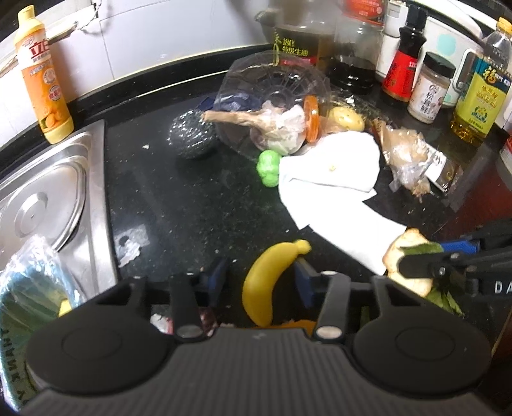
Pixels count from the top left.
**Question:** What's the depth of the green pepper at pixel (267, 166) in this frame (inches)? Round it.
**Answer:** 8

**Question:** What's the distance to the spice jar at pixel (438, 71) from the camera position (inches)? Round it.
**Answer:** 10

**Question:** From the camera, how far is the potato at pixel (344, 116) (inches)? Round it.
**Answer:** 10

